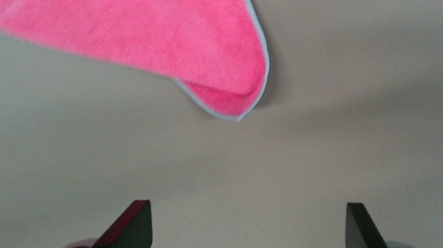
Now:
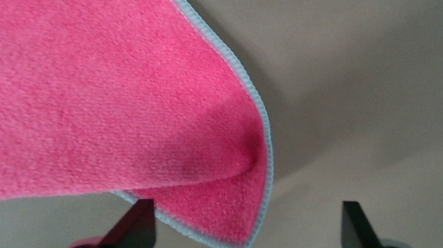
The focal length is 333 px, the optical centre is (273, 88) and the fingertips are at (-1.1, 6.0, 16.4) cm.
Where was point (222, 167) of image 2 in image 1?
[237, 86]
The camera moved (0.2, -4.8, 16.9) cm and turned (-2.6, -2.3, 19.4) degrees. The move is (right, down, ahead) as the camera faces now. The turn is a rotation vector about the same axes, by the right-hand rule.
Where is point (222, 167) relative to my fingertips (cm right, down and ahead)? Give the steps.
In image 1: (237, 86)
Lens distortion: small
Corrected for the turn = (237, 86) rotated by (2.6, 2.3, -19.4) degrees = (249, 81)
Shift in y = 81 - 167 = -86 px
Pixels from centre = 81 - 88 = -7 px
Depth = (focal length * move down - pixels from centre * move ahead) / shift = (333 * (-4.8) - (-7) * 16.9) / (-86) = (-1598.4 - (-118.3)) / (-86) = -1480.1 / (-86) = 17.2 cm
Right of the camera = (x - centre x) * depth / focal length = (222 - 273) * 17.2 / 333 = -2.6 cm
Down from the camera = (y - centre y) * depth / focal length = (167 - 88) * 17.2 / 333 = 4.1 cm
Offset = (right, down, depth) - fingertips = (-2.6, 4.1, 17.2) - (-1.1, 6.0, 16.4) = (-1.5, -1.9, 0.8) cm
Would closing now pinch that exact spot? no
